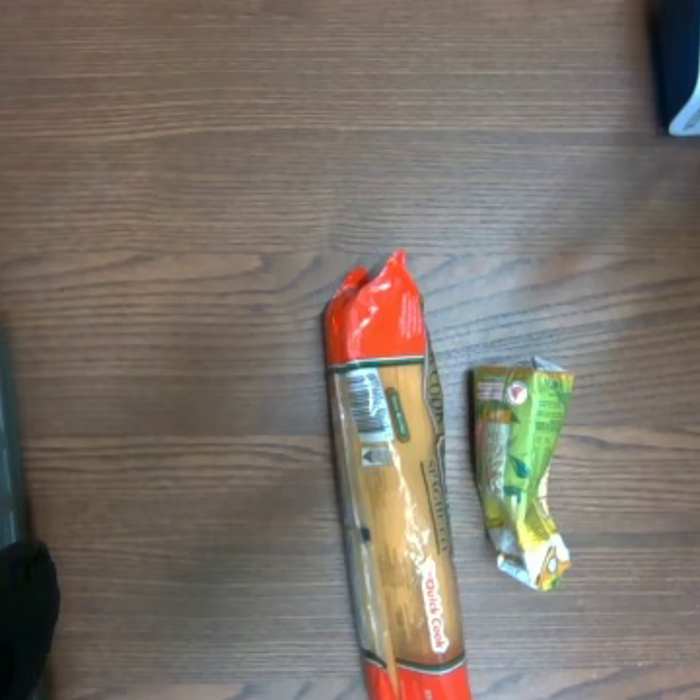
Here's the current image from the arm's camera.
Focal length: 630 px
Prompt: Quick one: depth of the small green packet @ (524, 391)? Answer in cm. Round it. Write numbers in words.
Response: Thirty-eight centimetres

Prompt: Tell me which way, left or right, the TCP should go for the small green packet.
Response: Right

